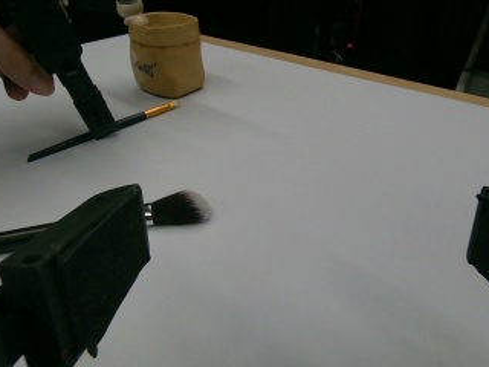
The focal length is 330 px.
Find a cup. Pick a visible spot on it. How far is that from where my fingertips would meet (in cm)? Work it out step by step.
Where the fingertips would meet: pixel (303, 202), depth: about 11.2 cm
Cup: pixel (167, 52), depth: about 34.8 cm
Forward = object depth - fingertip depth = 34.8 - 11.2 = 23.6 cm
Right of the fingertips: about -12.5 cm
Down from the fingertips: about -14.4 cm
Total distance = sqrt(forward^2 + right^2 + down^2) = sqrt(23.6^2 + (-12.5)^2 + (-14.4)^2) = 30.3 cm
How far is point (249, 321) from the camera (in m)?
0.161
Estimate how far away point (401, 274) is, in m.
0.185
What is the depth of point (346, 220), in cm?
22.0
